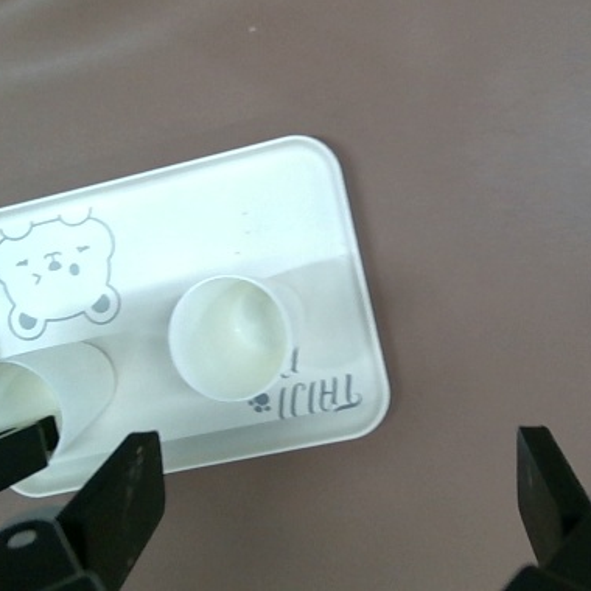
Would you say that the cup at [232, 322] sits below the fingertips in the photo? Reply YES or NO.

NO.

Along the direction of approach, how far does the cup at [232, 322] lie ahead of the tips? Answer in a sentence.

In the pointing direction, the distance still to close between the jaws and the cup at [232, 322] is 27.4cm.

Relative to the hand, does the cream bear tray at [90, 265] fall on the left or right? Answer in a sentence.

Aligning the TCP with the cream bear tray at [90, 265] requires a shift to the left.

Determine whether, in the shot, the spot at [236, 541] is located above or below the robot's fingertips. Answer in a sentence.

The spot at [236, 541] appears below the robot's fingertips in the shot.

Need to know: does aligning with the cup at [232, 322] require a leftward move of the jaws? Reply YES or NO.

YES

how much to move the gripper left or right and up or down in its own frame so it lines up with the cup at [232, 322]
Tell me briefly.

It's 9.5cm left and 4.7cm down in the gripper's frame.

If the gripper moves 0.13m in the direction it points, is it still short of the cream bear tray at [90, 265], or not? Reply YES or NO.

YES

